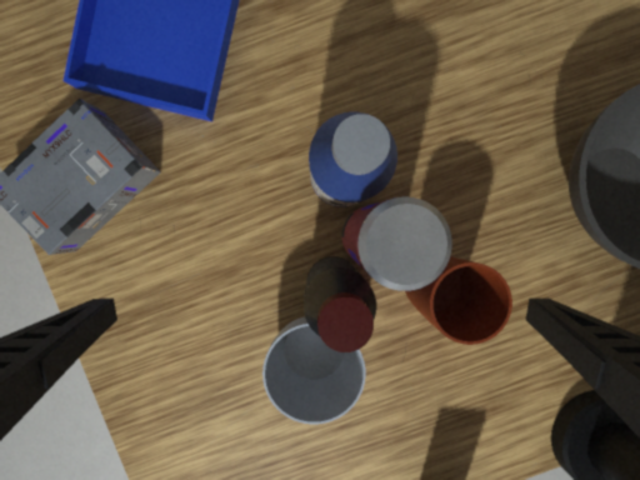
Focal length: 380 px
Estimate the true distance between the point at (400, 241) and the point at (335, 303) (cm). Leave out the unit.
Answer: 4.9
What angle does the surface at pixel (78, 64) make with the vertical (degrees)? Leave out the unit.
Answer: 3
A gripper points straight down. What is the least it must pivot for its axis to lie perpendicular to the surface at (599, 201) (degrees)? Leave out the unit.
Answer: 0
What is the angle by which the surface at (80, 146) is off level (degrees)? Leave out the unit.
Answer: 0
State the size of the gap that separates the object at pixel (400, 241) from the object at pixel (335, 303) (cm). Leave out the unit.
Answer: 0.4
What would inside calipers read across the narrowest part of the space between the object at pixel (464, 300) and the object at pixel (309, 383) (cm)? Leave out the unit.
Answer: 5.6
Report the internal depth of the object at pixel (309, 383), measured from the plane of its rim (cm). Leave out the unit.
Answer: 5.5
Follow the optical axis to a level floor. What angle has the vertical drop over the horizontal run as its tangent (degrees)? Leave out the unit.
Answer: 87
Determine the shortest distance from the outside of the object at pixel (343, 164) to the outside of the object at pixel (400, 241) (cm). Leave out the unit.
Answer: 0.5
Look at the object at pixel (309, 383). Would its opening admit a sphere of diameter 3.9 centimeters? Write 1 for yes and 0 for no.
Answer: 1
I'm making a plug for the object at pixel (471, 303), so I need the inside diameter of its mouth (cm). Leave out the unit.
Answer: 5.3
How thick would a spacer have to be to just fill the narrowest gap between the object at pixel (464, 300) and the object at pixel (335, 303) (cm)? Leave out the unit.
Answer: 3.9
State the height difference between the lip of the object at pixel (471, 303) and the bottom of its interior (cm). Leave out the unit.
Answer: 8.0
